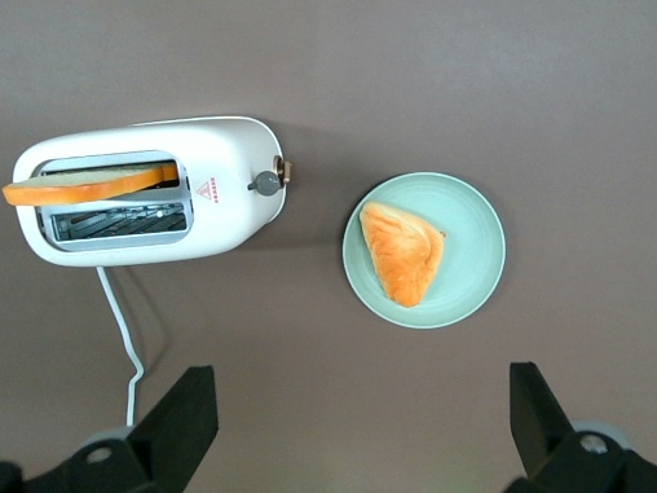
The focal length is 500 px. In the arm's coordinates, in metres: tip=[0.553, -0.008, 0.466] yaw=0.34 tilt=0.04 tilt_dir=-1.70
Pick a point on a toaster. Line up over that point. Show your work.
Toaster: pixel (202, 212)
Where the gripper would land: (400, 169)
Error right in the picture ≈ -0.181 m
Error up in the picture ≈ -0.016 m
Picture right, in the arm's axes = (cos(yaw), sin(yaw)) = (cos(0.34), sin(0.34)) = (0.943, 0.333)
Picture up, in the arm's axes = (-sin(yaw), cos(yaw)) = (-0.333, 0.943)
Move = error right × picture right + error up × picture up = -0.181 × (0.943, 0.333) + (-0.016) × (-0.333, 0.943) = (-0.165, -0.075) m
Target = tip + move = (0.553, -0.008) + (-0.165, -0.075) = (0.388, -0.083) m
Distance to move = √((-0.165)² + (-0.075)²) = 0.181 m
Already lined up (within 0.02 m)? 0.181 ≥ 0.02, so no
